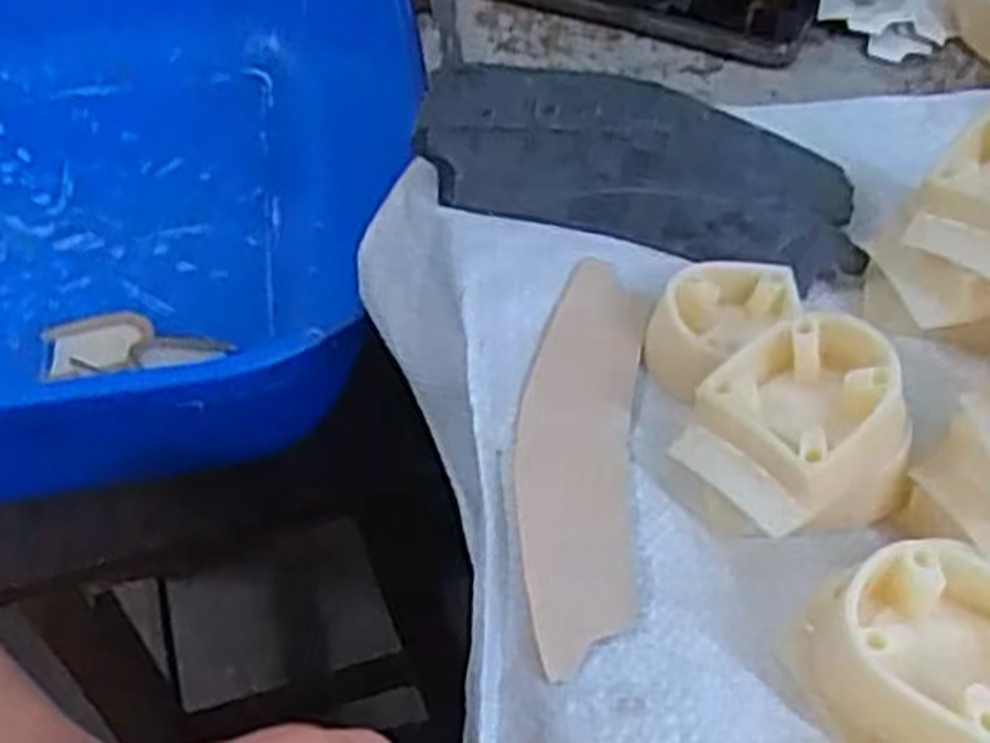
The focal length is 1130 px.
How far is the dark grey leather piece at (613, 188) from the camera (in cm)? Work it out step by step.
Edges: (417, 114), (852, 214)
True size: about 16.3 cm
Size in the image = sqrt((852 - 417)^2 + (214 - 114)^2) = 446 px
Depth = focal length * true size / size in the image = 1130 * 16.3 / 446 = 41.3 cm
